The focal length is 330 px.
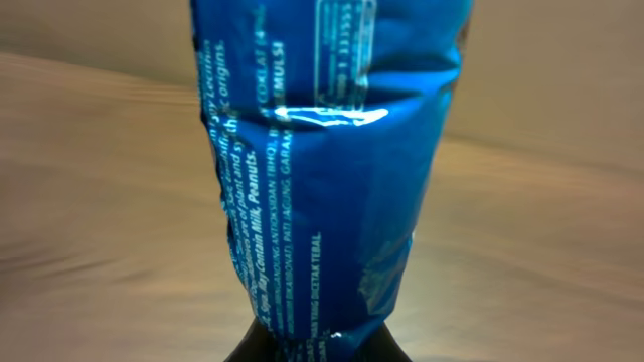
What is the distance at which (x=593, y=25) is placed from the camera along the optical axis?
0.948ft

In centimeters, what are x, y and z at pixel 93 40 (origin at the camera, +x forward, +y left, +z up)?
(43.0, 30.1, 18.4)

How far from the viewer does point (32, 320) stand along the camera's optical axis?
294mm

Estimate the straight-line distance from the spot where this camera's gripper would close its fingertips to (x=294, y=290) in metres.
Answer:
0.041

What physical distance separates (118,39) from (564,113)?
55.2 centimetres

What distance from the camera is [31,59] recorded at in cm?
47.7

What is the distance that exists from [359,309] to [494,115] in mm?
403

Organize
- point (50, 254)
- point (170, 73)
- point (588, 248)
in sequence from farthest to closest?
1. point (170, 73)
2. point (588, 248)
3. point (50, 254)

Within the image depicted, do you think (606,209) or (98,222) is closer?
(98,222)

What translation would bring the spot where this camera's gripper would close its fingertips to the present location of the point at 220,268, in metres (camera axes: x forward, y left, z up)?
(0.229, 0.097, -0.054)

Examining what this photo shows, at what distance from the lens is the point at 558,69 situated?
0.329m

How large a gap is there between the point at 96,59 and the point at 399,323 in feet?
1.695

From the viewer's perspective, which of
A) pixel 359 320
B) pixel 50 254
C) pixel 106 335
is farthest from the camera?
pixel 50 254

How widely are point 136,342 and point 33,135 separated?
303 millimetres

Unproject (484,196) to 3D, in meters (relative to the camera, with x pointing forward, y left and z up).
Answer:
(0.378, -0.192, -0.020)

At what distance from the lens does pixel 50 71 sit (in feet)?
1.526

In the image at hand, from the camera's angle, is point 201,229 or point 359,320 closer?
point 359,320

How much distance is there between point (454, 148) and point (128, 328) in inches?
15.91

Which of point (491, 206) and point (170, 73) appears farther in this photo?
point (170, 73)

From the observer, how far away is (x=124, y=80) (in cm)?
45.9

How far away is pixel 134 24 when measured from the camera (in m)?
0.395

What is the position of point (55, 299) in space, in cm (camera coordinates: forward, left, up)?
(30.4, 24.8, -11.3)

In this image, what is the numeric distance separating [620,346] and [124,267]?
475 mm

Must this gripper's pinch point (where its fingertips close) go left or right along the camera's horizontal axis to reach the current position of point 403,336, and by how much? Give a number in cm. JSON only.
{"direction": "right", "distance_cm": 7.7}

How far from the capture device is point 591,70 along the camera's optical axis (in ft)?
1.058

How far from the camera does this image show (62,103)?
1.423ft

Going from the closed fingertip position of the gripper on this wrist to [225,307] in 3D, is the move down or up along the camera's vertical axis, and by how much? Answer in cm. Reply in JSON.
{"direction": "down", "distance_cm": 8.5}
